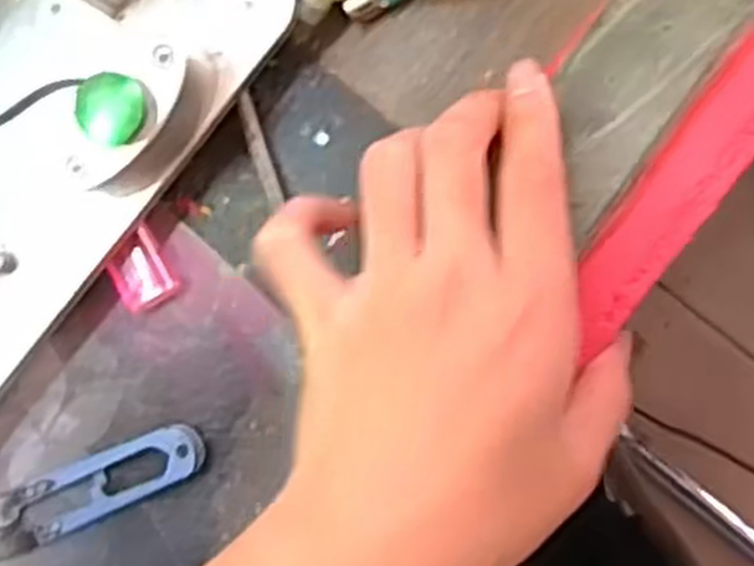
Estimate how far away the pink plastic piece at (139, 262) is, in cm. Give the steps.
Edges: (125, 239), (162, 305)
Actual size ≈ 2.7 cm
Apparent size = sqrt((162 - 125)^2 + (305 - 239)^2) = 76 px
Focal length ≈ 980 px
Distance from the camera = focal length * actual size / apparent size = 980 * 2.7 / 76 = 34.8 cm
